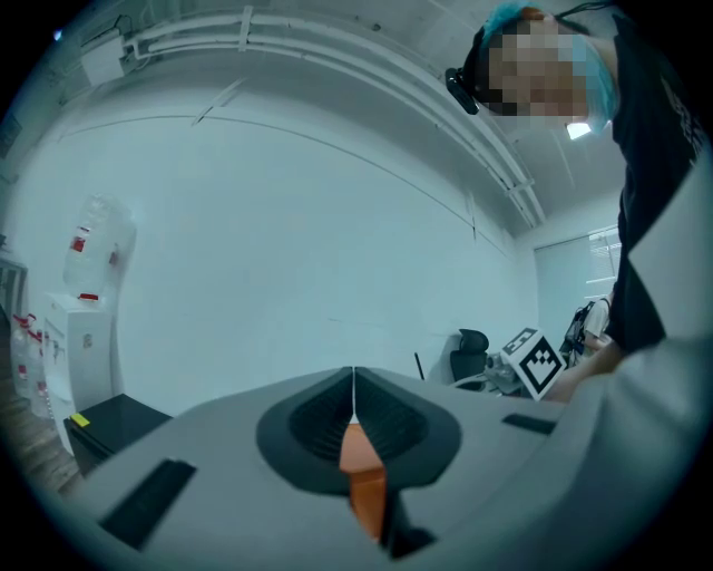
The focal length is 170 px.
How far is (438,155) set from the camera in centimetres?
153.4

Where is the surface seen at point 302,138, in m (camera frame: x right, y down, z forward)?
(-0.357, -0.971, 0.880)

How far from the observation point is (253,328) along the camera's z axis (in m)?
0.663

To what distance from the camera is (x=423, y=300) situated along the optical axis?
3.513ft

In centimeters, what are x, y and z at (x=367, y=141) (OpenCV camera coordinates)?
(8.7, -115.5, 110.4)

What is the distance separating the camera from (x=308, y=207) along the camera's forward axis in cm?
83.9

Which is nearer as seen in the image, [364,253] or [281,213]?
[281,213]

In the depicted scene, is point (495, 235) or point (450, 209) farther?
point (495, 235)

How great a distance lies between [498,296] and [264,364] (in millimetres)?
2250

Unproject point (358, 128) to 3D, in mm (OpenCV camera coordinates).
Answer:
(16, -1294, 1095)

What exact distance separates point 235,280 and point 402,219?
1062 millimetres

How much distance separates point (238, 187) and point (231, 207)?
126 millimetres

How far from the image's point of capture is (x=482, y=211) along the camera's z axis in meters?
1.743

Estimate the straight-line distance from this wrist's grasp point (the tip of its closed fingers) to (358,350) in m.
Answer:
0.783

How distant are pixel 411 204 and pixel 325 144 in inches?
29.67

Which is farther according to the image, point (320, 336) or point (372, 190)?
point (372, 190)

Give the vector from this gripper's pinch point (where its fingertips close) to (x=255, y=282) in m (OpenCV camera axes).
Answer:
(-0.463, -0.063, 0.584)

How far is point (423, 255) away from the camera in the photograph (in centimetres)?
113.1

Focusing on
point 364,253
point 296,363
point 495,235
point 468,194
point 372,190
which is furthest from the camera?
point 495,235

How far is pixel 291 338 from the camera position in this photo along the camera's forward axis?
2.367 feet

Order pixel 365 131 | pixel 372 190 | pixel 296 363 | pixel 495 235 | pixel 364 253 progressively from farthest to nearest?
pixel 495 235 > pixel 365 131 > pixel 372 190 > pixel 364 253 > pixel 296 363

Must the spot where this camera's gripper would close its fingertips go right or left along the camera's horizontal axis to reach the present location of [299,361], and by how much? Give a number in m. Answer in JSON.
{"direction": "left", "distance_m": 0.273}

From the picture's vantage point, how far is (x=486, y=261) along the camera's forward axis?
60.72 inches

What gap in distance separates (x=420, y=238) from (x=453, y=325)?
2.338 feet

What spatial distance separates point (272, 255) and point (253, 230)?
16.2 centimetres

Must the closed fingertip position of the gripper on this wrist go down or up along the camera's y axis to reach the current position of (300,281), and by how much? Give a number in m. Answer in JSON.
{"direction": "up", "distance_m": 0.069}

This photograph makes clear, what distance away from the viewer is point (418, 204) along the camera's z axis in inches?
47.22
